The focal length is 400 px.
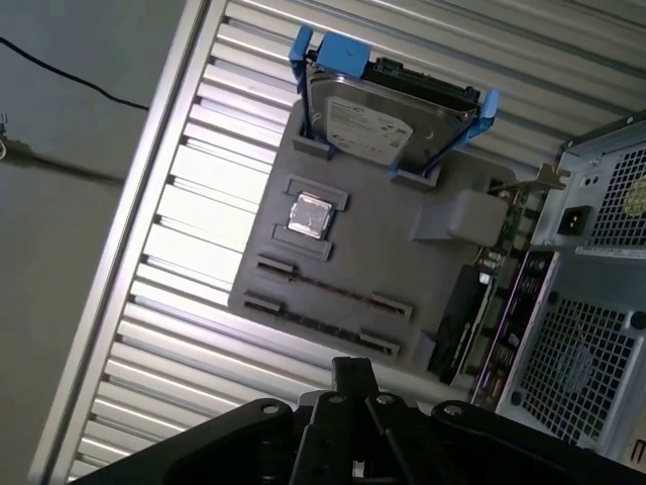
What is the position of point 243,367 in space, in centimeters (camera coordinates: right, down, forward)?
(-7.6, 11.3, 37.6)

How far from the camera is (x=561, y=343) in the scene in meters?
0.28

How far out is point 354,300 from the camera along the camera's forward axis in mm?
367

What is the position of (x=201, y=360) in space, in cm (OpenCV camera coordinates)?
(-11.6, 10.7, 37.7)

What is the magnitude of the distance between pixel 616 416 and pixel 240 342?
0.941 ft

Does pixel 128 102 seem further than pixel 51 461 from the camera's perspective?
Yes

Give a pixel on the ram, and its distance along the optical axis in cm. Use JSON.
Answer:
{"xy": [334, 288], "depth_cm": 36.6}

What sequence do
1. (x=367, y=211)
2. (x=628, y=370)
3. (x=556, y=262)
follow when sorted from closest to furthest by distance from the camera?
(x=628, y=370) → (x=556, y=262) → (x=367, y=211)

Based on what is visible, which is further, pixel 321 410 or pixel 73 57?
pixel 73 57

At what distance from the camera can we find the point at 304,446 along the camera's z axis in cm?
8.4

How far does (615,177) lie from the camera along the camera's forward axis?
30.4 centimetres

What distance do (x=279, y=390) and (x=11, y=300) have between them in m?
1.22

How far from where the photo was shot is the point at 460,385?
0.38m

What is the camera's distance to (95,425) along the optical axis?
37.8 centimetres

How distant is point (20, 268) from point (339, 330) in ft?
4.08

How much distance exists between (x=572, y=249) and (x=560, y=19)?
0.23m

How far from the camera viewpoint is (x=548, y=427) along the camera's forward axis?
26.0cm

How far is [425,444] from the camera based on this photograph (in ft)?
0.28
